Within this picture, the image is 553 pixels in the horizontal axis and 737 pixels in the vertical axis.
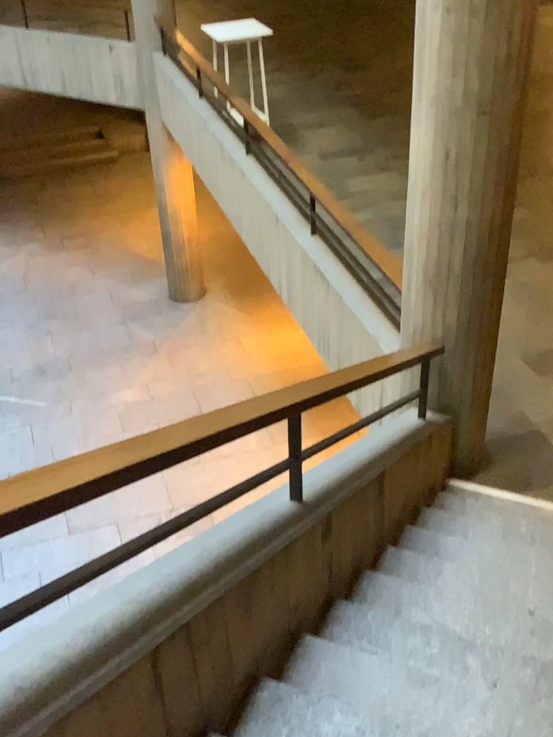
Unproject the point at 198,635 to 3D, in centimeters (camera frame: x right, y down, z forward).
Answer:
(-20, 68, 230)

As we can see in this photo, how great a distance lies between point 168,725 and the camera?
7.19 feet

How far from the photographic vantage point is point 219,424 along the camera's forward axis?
7.77 ft

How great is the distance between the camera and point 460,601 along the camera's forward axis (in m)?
3.52

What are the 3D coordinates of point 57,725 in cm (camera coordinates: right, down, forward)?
(-41, 67, 169)

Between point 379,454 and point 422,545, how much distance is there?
556 mm

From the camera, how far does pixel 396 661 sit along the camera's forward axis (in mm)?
2940

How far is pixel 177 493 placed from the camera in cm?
223

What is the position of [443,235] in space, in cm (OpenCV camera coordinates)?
(84, -66, 459)

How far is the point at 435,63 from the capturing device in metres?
4.16

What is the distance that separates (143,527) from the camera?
6.91 feet

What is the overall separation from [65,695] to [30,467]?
1.49ft

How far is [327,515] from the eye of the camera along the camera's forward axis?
318cm

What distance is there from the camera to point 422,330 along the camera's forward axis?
4779mm
